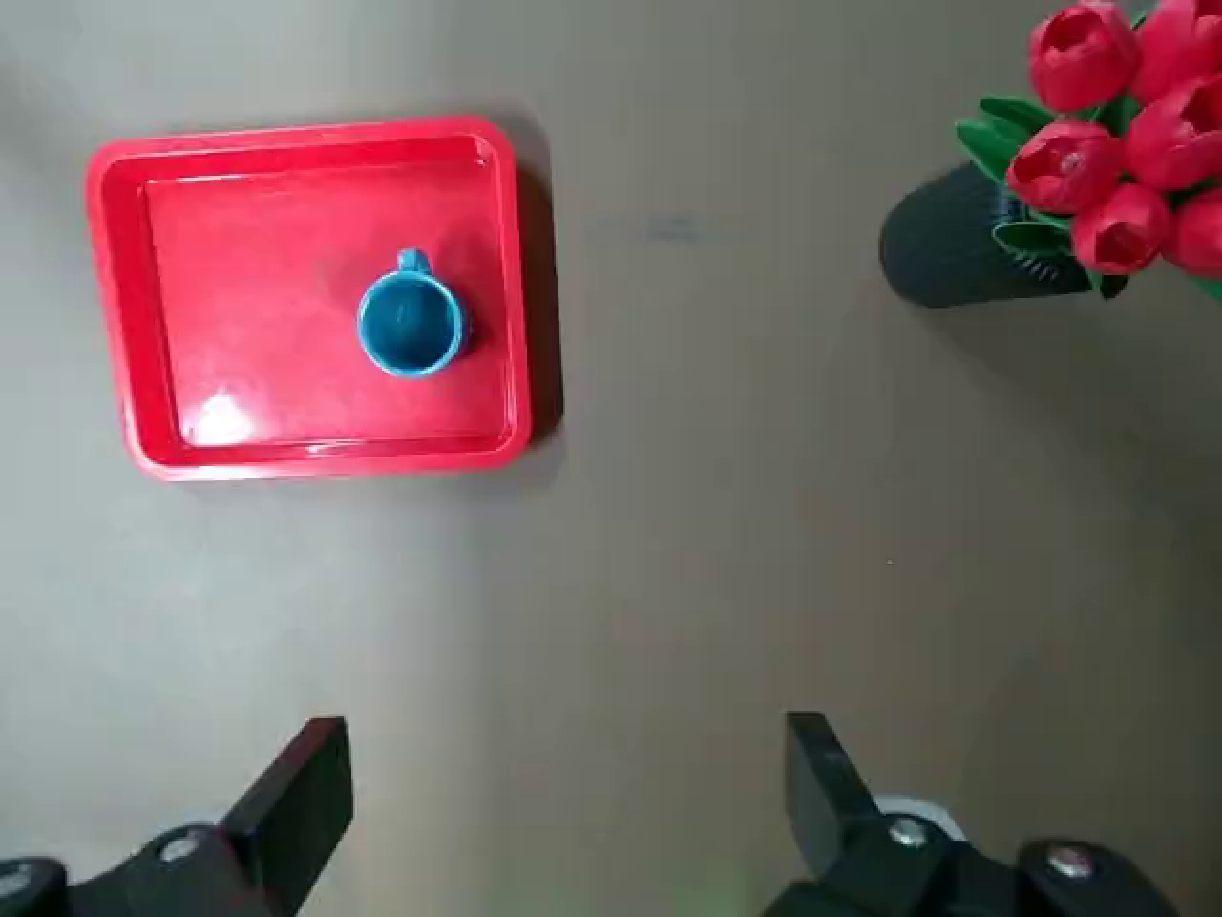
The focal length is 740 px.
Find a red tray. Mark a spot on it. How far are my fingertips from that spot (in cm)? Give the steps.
Where the fingertips would meet: pixel (573, 721), depth: about 15.6 cm
Red tray: pixel (239, 243), depth: about 59.0 cm
Ahead = object depth - fingertip depth = 59.0 - 15.6 = 43.4 cm
Right of the fingertips: about -29.2 cm
Down from the fingertips: about -23.0 cm
Total distance = sqrt(ahead^2 + right^2 + down^2) = sqrt(43.4^2 + (-29.2)^2 + (-23.0)^2) = 57.1 cm
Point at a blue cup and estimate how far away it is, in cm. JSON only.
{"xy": [409, 319], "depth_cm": 58.4}
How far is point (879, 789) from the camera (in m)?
0.65
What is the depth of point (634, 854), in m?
0.67
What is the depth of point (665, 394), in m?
0.60
